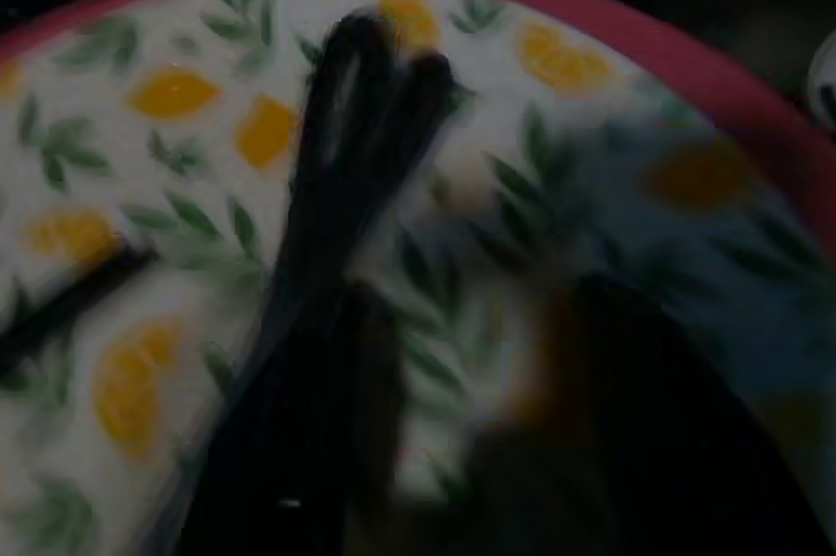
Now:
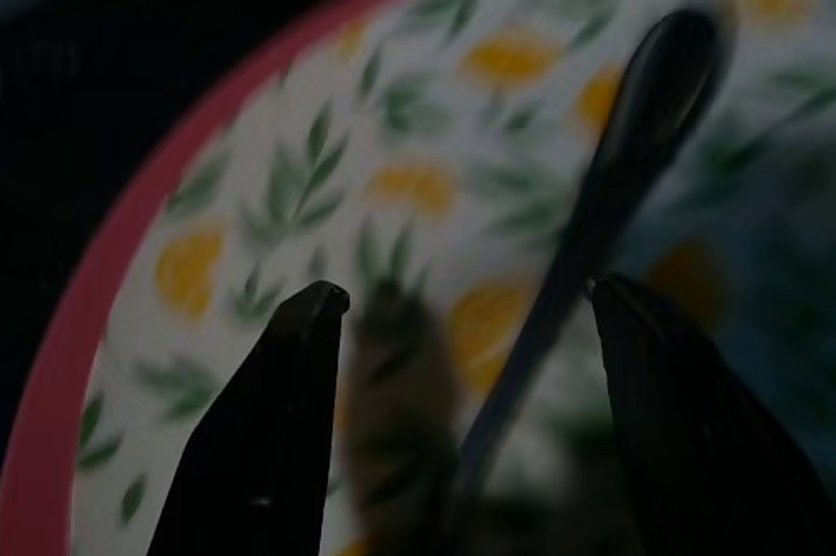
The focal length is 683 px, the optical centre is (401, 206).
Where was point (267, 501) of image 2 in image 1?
on the gripper
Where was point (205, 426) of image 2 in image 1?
on the gripper
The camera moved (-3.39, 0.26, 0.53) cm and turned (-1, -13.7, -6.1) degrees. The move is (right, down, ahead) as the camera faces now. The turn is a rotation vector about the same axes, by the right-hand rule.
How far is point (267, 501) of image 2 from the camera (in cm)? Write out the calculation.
In image 1: it moves with the camera, so can't triangulate
Estimated depth ≈ 6.8 cm
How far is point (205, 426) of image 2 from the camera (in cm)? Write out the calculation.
In image 1: it moves with the camera, so can't triangulate
Estimated depth ≈ 7.7 cm
